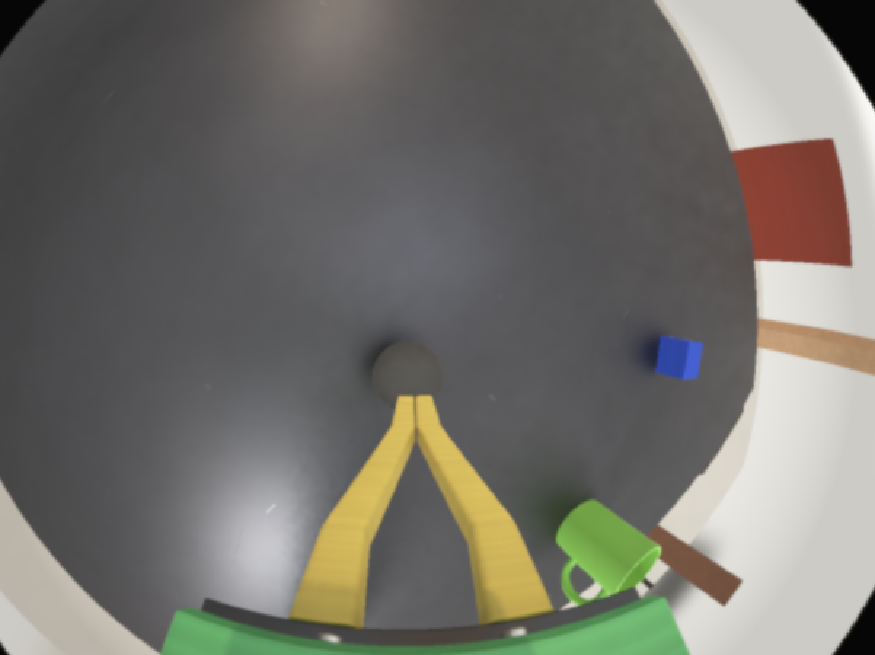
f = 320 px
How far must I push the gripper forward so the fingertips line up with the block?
approximately 106 mm
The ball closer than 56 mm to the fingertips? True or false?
true
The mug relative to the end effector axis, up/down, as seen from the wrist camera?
down by 182 mm
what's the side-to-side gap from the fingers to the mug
right by 173 mm
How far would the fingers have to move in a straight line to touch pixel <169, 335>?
approximately 153 mm
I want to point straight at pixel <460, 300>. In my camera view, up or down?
up
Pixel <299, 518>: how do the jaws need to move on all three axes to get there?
left by 84 mm, down by 112 mm, forward by 16 mm
